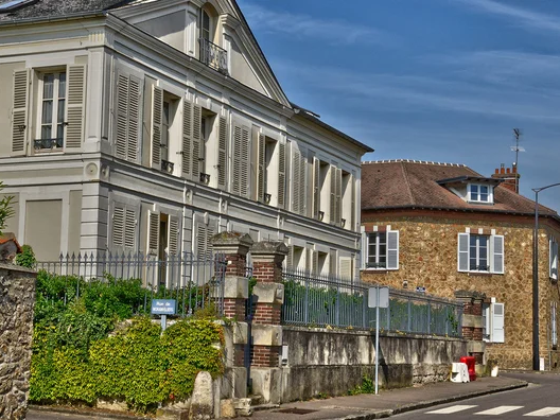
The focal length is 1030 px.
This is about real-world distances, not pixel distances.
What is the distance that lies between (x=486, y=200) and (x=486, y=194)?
31 cm

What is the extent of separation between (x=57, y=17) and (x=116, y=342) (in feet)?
30.1

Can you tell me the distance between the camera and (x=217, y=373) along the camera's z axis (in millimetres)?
17205

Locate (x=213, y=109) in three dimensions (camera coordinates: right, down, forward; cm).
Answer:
(-182, -276, 2836)

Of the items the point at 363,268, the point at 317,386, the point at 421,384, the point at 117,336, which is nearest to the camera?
the point at 117,336

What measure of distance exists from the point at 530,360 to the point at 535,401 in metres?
24.8

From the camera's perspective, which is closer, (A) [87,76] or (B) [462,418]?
(B) [462,418]

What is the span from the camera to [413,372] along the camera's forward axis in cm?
2734

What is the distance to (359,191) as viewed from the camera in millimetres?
38994

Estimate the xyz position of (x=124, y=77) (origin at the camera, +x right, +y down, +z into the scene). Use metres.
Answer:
(-3.67, -3.12, 24.34)

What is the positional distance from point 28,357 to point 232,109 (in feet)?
65.0

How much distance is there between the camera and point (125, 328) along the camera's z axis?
57.8 ft

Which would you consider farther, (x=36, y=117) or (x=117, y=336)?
(x=36, y=117)

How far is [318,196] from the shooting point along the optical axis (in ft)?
117

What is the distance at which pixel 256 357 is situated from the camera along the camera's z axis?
19.0 m

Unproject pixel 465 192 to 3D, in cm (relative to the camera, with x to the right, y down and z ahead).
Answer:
(885, -84, 4923)

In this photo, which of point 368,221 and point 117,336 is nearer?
point 117,336

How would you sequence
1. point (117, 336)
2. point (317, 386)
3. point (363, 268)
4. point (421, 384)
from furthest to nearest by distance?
point (363, 268) → point (421, 384) → point (317, 386) → point (117, 336)

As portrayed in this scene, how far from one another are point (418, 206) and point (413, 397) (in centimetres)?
2404

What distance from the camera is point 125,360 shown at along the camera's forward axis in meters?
17.4

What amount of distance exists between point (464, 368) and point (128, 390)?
15.7 metres

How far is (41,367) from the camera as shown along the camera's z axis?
699 inches

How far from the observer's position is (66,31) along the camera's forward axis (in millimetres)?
23745
